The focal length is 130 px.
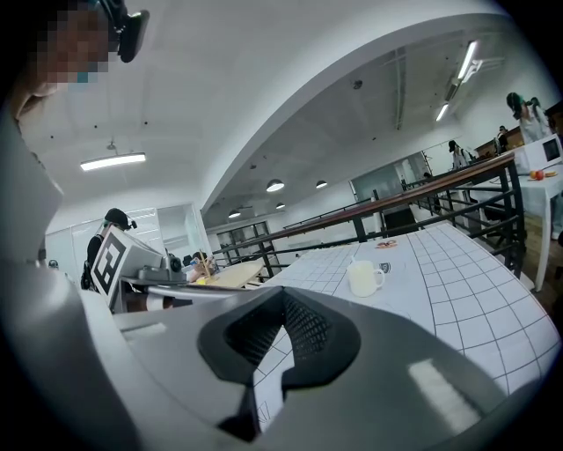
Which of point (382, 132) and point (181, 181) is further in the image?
point (382, 132)

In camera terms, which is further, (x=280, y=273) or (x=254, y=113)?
(x=254, y=113)

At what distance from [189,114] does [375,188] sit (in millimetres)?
6569

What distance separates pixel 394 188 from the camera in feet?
14.393

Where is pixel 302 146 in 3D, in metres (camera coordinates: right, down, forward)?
(0.640, -2.599, 4.097)

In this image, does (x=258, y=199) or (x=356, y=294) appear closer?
(x=356, y=294)

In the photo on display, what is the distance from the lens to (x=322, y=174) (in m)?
5.798

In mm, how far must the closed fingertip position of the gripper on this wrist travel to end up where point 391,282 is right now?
445

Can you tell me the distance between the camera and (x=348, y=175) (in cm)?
547.2

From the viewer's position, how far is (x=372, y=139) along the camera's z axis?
4.047 m

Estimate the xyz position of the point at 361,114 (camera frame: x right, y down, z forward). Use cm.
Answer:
(230.0, -323.8, 292.3)

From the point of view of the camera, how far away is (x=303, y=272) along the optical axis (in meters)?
0.703

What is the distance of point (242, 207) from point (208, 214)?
4.701ft

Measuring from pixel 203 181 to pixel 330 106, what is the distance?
3621mm

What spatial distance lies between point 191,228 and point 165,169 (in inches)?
65.85

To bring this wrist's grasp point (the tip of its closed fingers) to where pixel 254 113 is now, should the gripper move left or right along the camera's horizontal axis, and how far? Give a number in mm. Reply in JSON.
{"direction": "left", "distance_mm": 333}

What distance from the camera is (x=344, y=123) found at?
332.2 cm

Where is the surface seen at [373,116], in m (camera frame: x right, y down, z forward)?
(2.853, -3.384, 3.034)

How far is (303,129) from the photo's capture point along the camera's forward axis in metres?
3.319

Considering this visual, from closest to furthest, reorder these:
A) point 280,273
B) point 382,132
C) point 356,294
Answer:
point 356,294
point 280,273
point 382,132

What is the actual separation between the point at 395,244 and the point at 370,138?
560.1 cm

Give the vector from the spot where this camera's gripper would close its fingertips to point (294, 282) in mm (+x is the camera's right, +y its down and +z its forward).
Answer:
(61, 235, 514)

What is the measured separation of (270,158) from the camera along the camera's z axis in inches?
165.31

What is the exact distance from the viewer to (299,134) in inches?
136.24

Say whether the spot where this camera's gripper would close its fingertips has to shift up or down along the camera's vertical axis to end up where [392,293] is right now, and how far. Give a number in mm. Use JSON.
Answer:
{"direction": "down", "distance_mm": 147}

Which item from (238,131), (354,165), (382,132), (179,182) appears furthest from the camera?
(354,165)

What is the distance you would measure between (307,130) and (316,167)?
8.352 ft
